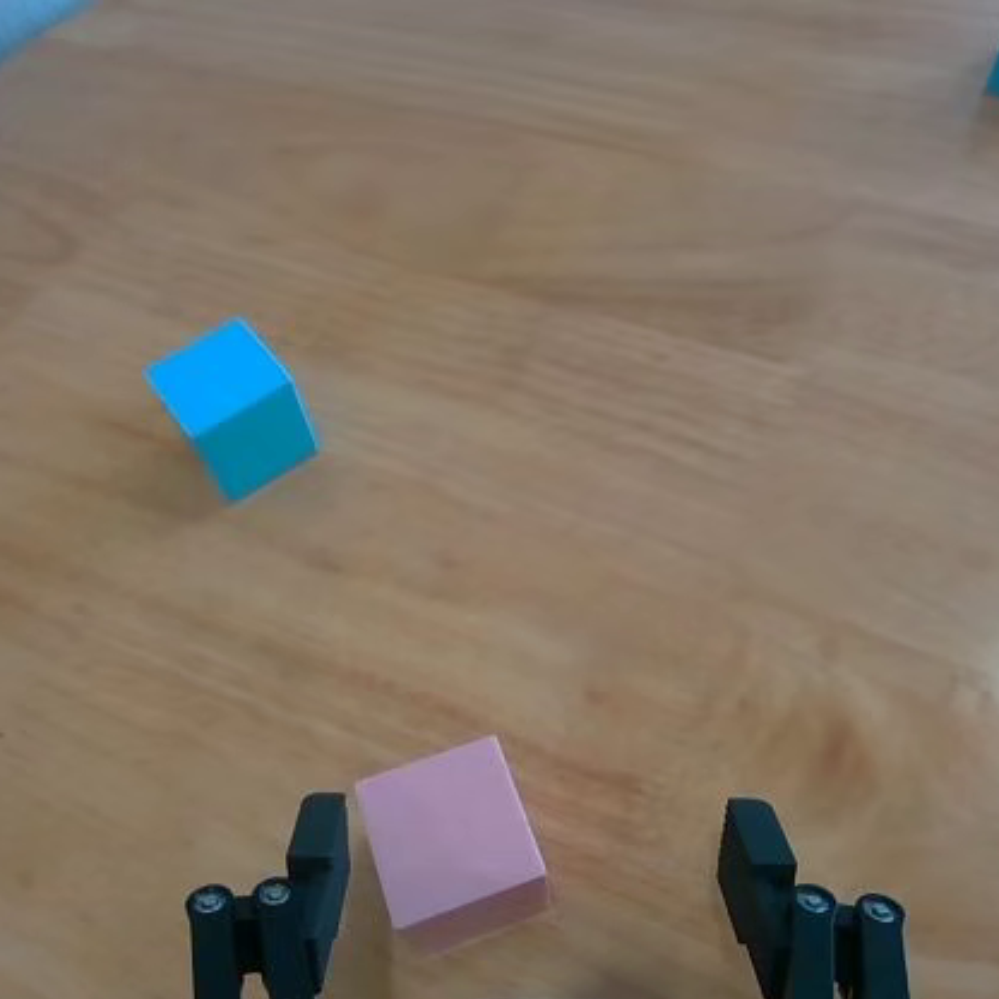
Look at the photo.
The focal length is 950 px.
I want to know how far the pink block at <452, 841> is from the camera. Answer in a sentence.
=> Seen from the camera, the pink block at <452, 841> lies at a depth of 17.8 cm.
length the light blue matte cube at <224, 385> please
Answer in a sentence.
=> The longest visible dimension of the light blue matte cube at <224, 385> is 4.2 cm.
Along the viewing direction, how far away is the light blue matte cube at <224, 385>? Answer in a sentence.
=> The estimated depth of the light blue matte cube at <224, 385> from the camera is 24.5 cm.
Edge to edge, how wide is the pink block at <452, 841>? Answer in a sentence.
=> A gripper closing on the pink block at <452, 841> needs an opening of about 2.9 cm.
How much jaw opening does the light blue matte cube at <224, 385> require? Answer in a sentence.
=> The breadth of the light blue matte cube at <224, 385> is about 3.0 cm.
